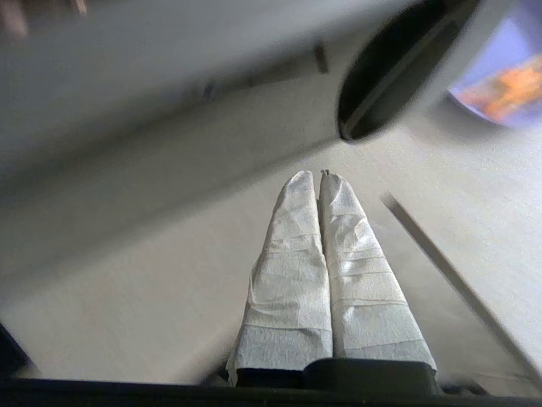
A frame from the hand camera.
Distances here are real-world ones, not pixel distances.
Query: How far is it from point (x=528, y=85) over to point (x=89, y=360)?
Result: ~574 mm
Query: Between point (x=211, y=368) and point (x=528, y=85), how much farther out is the latter?
Result: ~81 mm
Query: Along the viewing direction, how far away is point (x=374, y=202)?
Result: ~394 mm
Query: point (x=525, y=366) further from lens than point (x=73, y=362)
Result: Yes
Query: Tell me the distance between point (x=211, y=368) and point (x=525, y=366).
Result: ~350 mm
Query: How far into the scene is point (x=89, y=360), counting from the camera?
Result: ~343 mm
Query: How far apart are point (x=73, y=362) and point (x=130, y=333) in real space, point to point?
Result: ~56 mm
